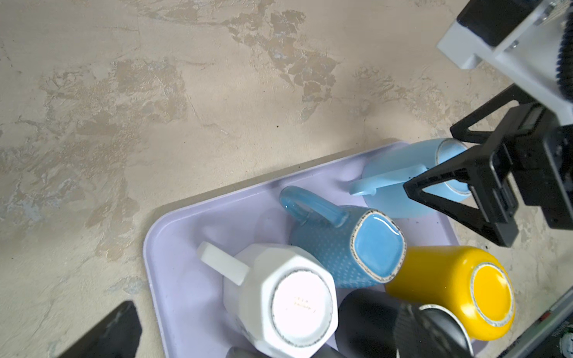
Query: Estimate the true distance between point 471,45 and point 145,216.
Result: Around 12.0 inches.
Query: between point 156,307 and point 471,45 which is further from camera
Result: Point 156,307 sits farther back.
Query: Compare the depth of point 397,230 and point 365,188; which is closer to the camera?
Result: Point 397,230.
